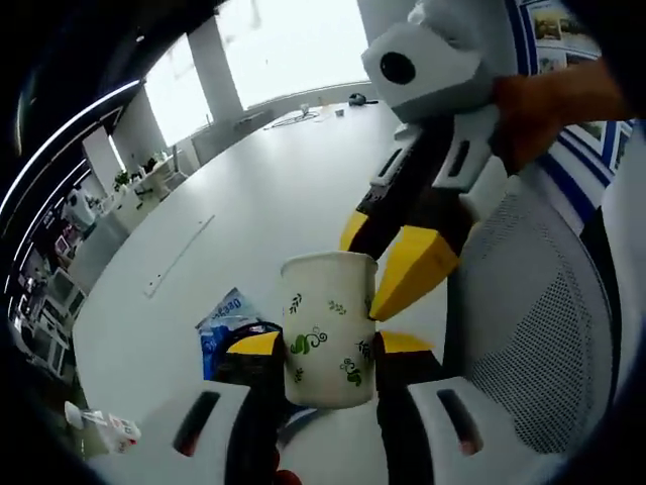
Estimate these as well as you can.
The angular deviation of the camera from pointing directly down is 47°.
